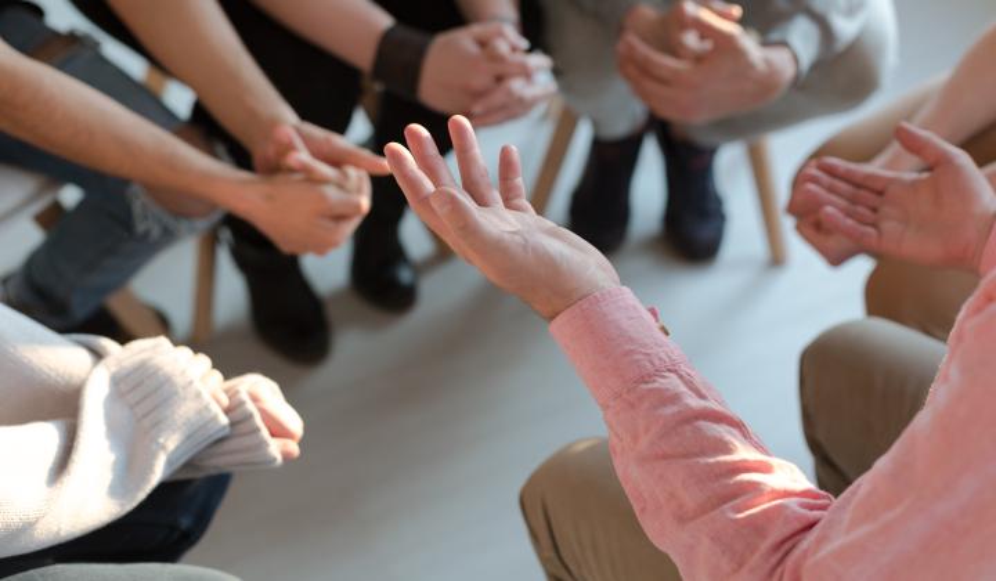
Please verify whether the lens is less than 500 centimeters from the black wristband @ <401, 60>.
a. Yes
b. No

a

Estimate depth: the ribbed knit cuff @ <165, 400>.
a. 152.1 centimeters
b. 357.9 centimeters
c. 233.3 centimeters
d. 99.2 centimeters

a

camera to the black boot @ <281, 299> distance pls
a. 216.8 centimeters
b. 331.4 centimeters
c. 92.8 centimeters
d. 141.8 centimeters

a

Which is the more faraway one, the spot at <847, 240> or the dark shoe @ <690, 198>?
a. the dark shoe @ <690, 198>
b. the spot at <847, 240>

a

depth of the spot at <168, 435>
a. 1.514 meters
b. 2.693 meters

a

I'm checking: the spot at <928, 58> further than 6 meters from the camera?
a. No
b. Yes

a

